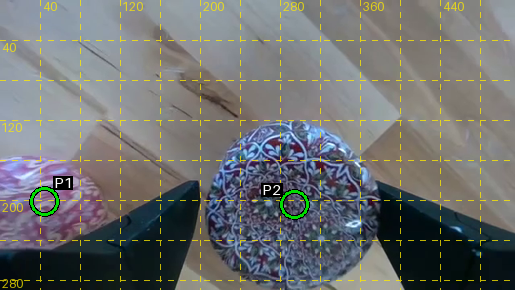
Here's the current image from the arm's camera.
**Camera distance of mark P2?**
approximately 0.087 m

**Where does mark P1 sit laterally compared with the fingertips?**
0.092 m left

